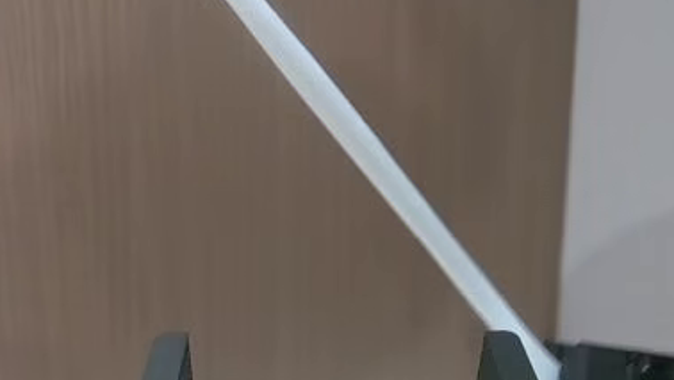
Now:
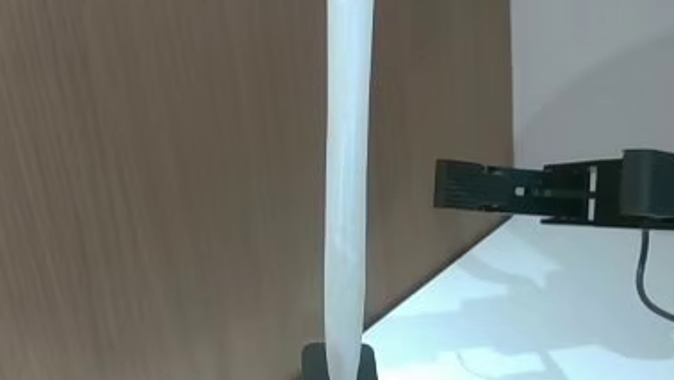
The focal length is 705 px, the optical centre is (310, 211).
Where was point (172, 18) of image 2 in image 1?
[219, 127]
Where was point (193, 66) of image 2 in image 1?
[234, 176]
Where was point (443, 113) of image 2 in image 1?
[488, 248]
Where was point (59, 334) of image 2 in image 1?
out of view
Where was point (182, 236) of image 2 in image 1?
[197, 346]
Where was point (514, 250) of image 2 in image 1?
out of view
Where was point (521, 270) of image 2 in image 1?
out of view
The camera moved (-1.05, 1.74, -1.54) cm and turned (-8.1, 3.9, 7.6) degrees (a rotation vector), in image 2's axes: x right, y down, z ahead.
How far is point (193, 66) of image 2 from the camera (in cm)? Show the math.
Same point in image 1: (234, 176)
Lens distortion: small
With the camera's turn undone = (234, 176) rotated by (8.1, -3.9, -7.6) degrees = (173, 88)
Shift in y = 88 - 66 = 22 px
Pixels from centre = 88 - 211 = -123 px
Depth = (focal length * move down - pixels from centre * move ahead) / shift = (705 * 1.74 - (-123) * (-1.54)) / 22 = (1226.7 - 189.42) / 22 = 1037.28 / 22 = 47.1 cm
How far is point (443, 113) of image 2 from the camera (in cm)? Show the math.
Same point in image 1: (488, 248)
Lens distortion: small
With the camera's turn undone = (488, 248) rotated by (8.1, -3.9, -7.6) degrees = (435, 128)
Shift in y = 128 - 113 = 15 px
Pixels from centre = 128 - 211 = -83 px
Depth = (focal length * move down - pixels from centre * move ahead) / shift = (705 * 1.74 - (-83) * (-1.54)) / 15 = (1226.7 - 127.82) / 15 = 1098.88 / 15 = 73.3 cm
